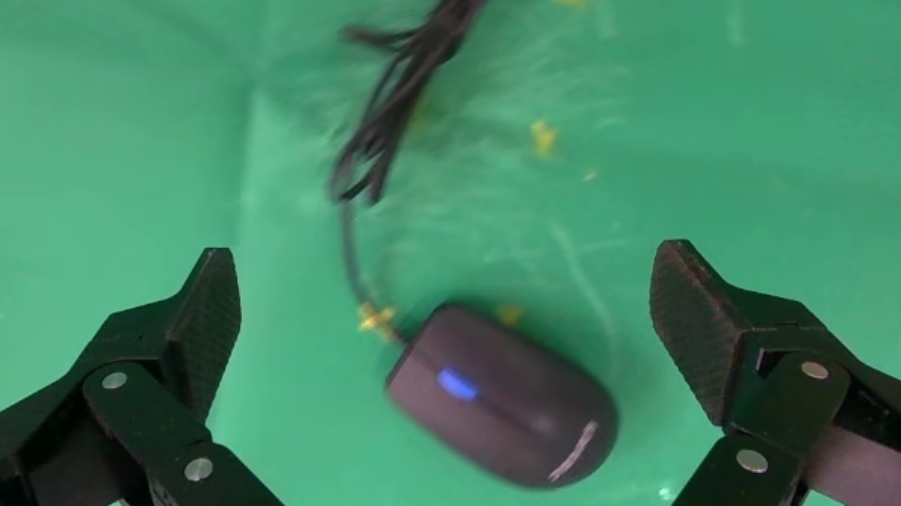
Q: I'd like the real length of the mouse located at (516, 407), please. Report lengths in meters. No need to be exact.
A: Roughly 0.11 meters.
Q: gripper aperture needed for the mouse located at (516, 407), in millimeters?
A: Roughly 61 millimeters.
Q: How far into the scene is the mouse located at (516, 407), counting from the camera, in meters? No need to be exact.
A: Roughly 0.29 meters.
